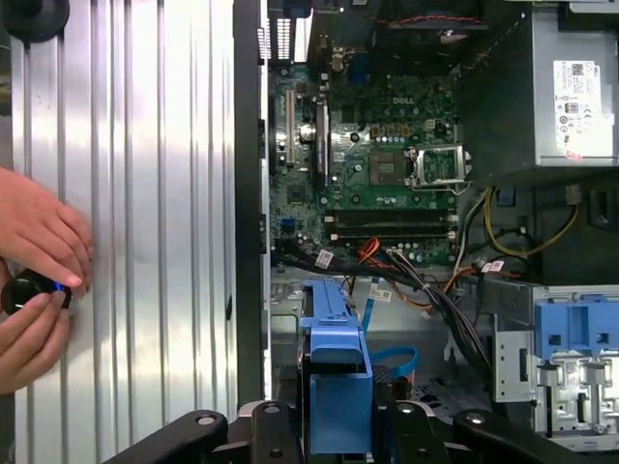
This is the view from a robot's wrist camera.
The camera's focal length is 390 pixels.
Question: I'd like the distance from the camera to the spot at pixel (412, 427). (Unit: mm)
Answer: 101 millimeters.

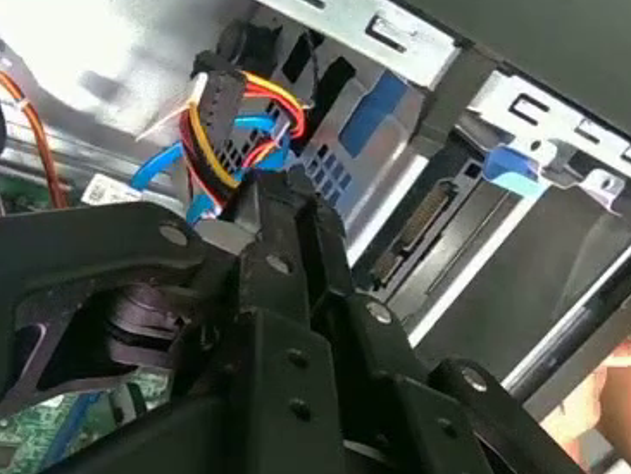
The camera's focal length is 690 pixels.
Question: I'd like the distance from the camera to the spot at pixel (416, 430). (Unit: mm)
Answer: 90 millimeters.

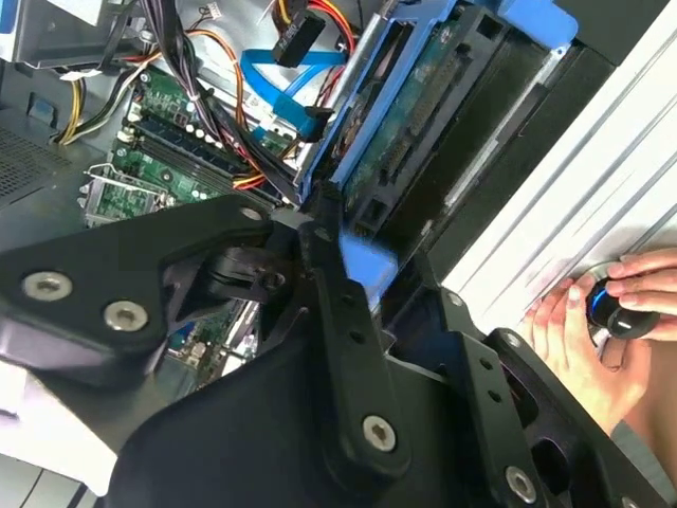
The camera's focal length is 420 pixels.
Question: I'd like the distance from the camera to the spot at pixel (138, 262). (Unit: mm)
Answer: 76 millimeters.

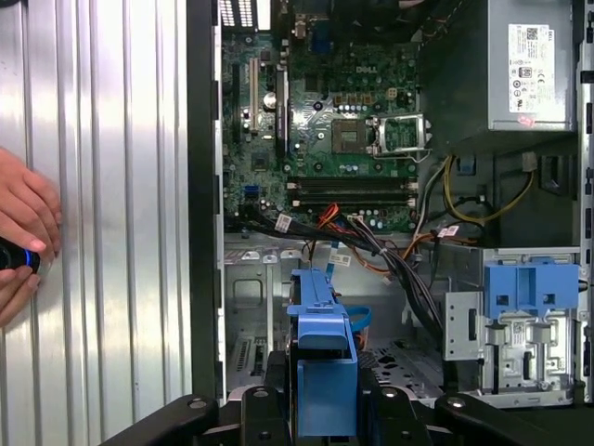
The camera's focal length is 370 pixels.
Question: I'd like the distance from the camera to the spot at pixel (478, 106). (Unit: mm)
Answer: 337 millimeters.

